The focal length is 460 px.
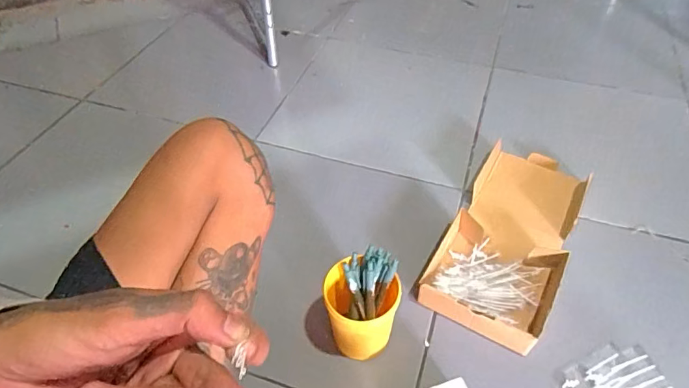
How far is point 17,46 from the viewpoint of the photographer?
110.9 centimetres

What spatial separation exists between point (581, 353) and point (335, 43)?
2.748ft

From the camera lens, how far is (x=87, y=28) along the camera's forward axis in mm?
1155

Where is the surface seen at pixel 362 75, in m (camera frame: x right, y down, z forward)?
(0.041, -0.272, 1.050)

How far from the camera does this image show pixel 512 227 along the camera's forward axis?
2.404 ft

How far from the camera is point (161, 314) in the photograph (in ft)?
0.748

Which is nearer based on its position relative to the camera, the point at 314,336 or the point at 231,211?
the point at 231,211

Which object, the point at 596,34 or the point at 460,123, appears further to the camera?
the point at 596,34

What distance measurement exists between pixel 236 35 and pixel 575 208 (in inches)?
33.60

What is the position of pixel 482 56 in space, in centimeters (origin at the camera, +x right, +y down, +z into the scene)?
(32.0, -31.9, 105.5)

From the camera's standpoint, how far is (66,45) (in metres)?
1.133

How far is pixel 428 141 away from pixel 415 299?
14.13 inches

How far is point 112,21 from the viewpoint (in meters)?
1.178

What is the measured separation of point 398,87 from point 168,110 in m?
0.491

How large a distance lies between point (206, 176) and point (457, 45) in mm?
824

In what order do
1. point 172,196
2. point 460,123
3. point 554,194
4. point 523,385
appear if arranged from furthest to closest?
point 460,123, point 554,194, point 523,385, point 172,196

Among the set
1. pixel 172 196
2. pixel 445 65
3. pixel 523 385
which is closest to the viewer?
pixel 172 196

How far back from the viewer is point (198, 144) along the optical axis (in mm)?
458

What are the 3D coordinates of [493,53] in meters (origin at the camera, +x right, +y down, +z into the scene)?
(0.347, -0.327, 1.057)

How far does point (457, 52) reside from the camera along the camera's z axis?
1.075 metres

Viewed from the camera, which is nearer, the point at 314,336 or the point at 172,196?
the point at 172,196

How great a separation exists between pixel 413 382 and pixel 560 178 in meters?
0.434

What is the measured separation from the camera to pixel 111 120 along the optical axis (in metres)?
0.931
